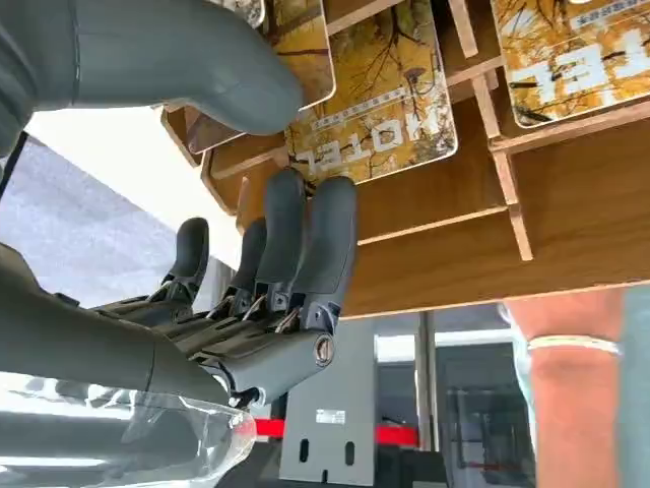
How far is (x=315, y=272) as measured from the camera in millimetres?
135

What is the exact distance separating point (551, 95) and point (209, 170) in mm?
120

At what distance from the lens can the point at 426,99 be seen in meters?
0.130

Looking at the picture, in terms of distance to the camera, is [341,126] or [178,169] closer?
[341,126]

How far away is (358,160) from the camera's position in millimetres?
140

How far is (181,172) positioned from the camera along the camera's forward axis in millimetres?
343

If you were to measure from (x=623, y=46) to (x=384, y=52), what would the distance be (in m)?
0.060

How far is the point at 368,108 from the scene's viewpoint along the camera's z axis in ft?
0.451

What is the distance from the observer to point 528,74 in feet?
0.389

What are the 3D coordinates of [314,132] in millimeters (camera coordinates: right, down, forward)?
(-4, -37, 146)

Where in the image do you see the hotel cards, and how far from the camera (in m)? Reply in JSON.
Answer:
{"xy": [374, 122], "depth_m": 0.137}

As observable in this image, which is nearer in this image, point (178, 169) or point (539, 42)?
point (539, 42)

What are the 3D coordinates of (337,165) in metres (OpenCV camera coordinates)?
(0.004, -0.025, 0.143)

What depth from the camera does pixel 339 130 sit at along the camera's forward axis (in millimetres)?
142

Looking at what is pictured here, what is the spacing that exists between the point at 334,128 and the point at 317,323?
62 mm

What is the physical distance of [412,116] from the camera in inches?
5.19

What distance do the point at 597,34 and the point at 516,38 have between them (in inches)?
0.72
